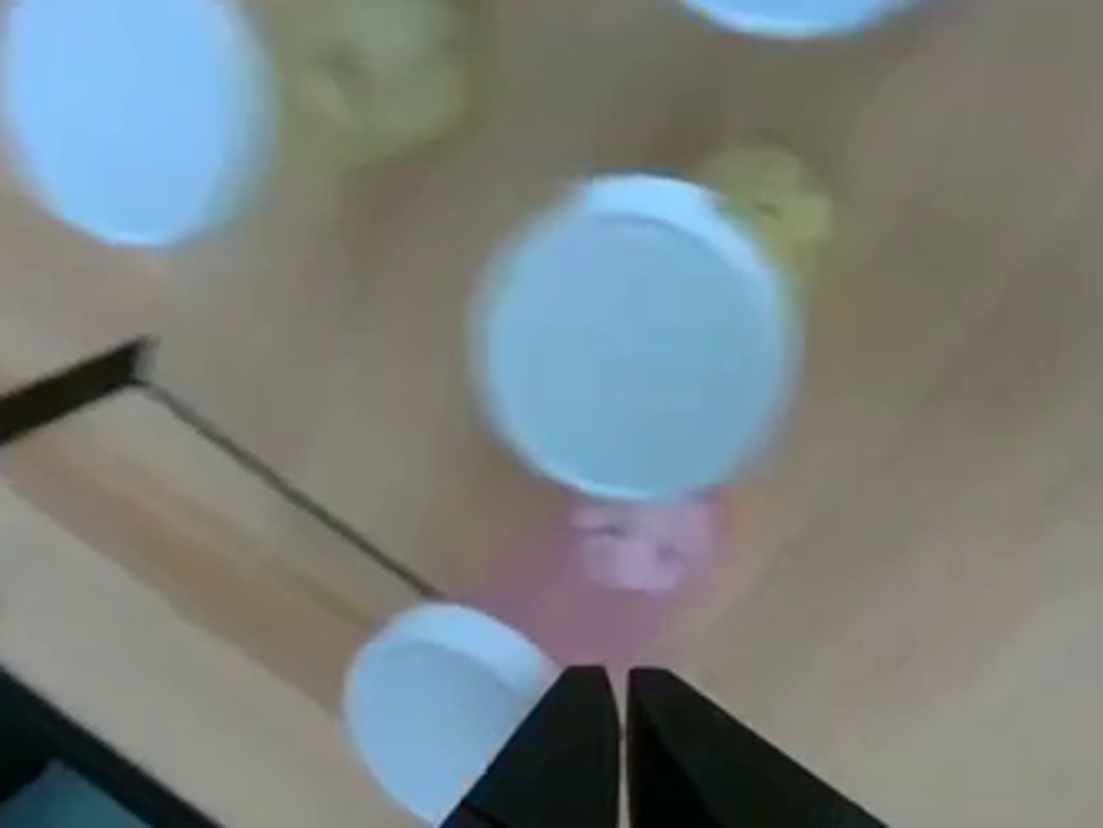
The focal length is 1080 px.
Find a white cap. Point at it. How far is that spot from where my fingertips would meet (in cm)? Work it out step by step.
Where the fingertips would meet: at (635, 728), depth ≈ 10.9 cm
White cap: at (630, 306), depth ≈ 9.0 cm
Ahead = object depth - fingertip depth = 9.0 - 10.9 = -1.9 cm
Right of the fingertips ≈ -0.2 cm
Down from the fingertips ≈ -3.8 cm
Straight-line distance = sqrt(ahead^2 + right^2 + down^2) = sqrt((-1.9)^2 + (-0.2)^2 + (-3.8)^2) = 4.3 cm
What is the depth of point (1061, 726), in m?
0.16
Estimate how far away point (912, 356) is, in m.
0.14
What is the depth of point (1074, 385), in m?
0.14
